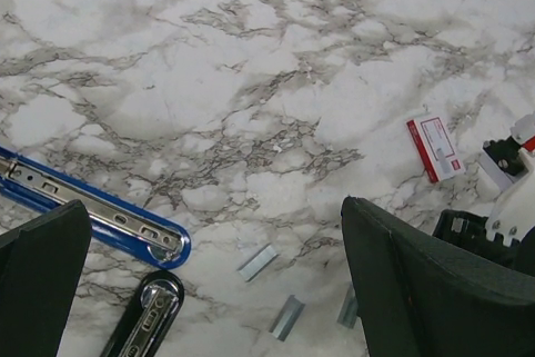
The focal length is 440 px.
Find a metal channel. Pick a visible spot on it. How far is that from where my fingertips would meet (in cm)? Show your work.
Where the fingertips would meet: pixel (214, 208), depth ≈ 14.9 cm
Metal channel: pixel (107, 214), depth ≈ 32.1 cm
Forward = object depth - fingertip depth = 32.1 - 14.9 = 17.2 cm
Right of the fingertips ≈ -8.8 cm
Down from the fingertips ≈ 2.6 cm
Total distance = √(forward² + right² + down²) = √(17.2² + (-8.8)² + 2.6²) = 19.5 cm
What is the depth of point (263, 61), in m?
0.425
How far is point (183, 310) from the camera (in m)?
0.342
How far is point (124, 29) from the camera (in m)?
0.392
